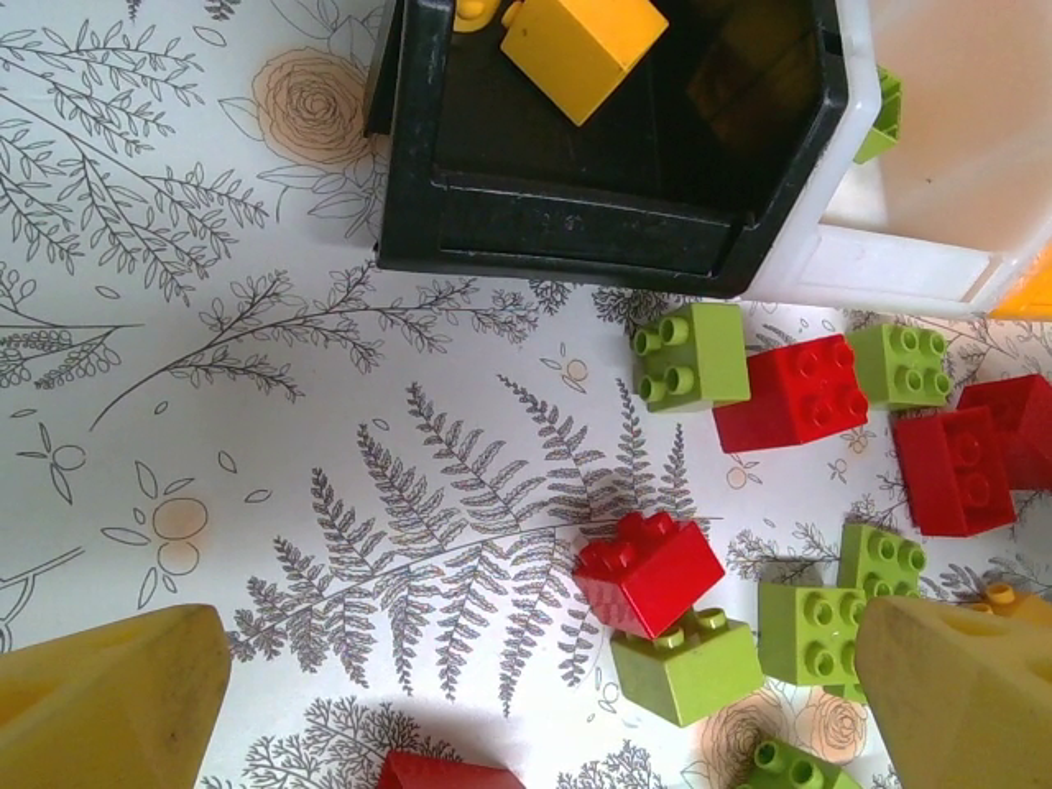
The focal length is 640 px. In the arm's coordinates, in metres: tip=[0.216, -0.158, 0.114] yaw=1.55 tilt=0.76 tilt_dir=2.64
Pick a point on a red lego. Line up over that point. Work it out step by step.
Red lego: pixel (641, 579)
Spot straight below the gripper: (402, 581)
Gap right in the picture ≈ 0.061 m
Gap up in the picture ≈ 0.000 m
Picture right, in the arm's axes = (cos(yaw), sin(yaw)) = (cos(1.55), sin(1.55)) = (0.021, 1.000)
Picture up, in the arm's axes = (-sin(yaw), cos(yaw)) = (-1.000, 0.021)
Move = gap right * picture right + gap up * picture up = 0.061 * (0.021, 1.000) + 0.000 * (-1.000, 0.021) = (0.001, 0.061) m
Goal = tip + move = (0.216, -0.158) + (0.001, 0.061) = (0.217, -0.097) m
Distance to move = sqrt(0.001^2 + 0.061^2) = 0.061 m
Lined up already (within 0.02 m)? 0.061 >= 0.02, so no
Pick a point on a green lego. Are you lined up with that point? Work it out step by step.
Green lego: pixel (699, 666)
Spot straight below the gripper: (402, 581)
Gap right in the picture ≈ 0.079 m
Gap up in the picture ≈ -0.024 m
Picture right, in the arm's axes = (cos(yaw), sin(yaw)) = (cos(1.55), sin(1.55)) = (0.021, 1.000)
Picture up, in the arm's axes = (-sin(yaw), cos(yaw)) = (-1.000, 0.021)
Move = gap right * picture right + gap up * picture up = 0.079 * (0.021, 1.000) + (-0.024) * (-1.000, 0.021) = (0.026, 0.078) m
Goal = tip + move = (0.216, -0.158) + (0.026, 0.078) = (0.242, -0.080) m
Distance to move = sqrt(0.026^2 + 0.078^2) = 0.082 m
Lined up (within 0.02 m)? 0.082 >= 0.02, so no
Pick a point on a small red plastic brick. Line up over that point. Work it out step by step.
Small red plastic brick: pixel (955, 477)
Spot straight below the gripper: (402, 581)
Gap right in the picture ≈ 0.212 m
Gap up in the picture ≈ 0.031 m
Picture right, in the arm's axes = (cos(yaw), sin(yaw)) = (cos(1.55), sin(1.55)) = (0.021, 1.000)
Picture up, in the arm's axes = (-sin(yaw), cos(yaw)) = (-1.000, 0.021)
Move = gap right * picture right + gap up * picture up = 0.212 * (0.021, 1.000) + 0.031 * (-1.000, 0.021) = (-0.027, 0.213) m
Goal = tip + move = (0.216, -0.158) + (-0.027, 0.213) = (0.189, 0.055) m
Distance to move = sqrt((-0.027)^2 + 0.213^2) = 0.215 m
Lined up already (within 0.02 m)? 0.215 >= 0.02, so no
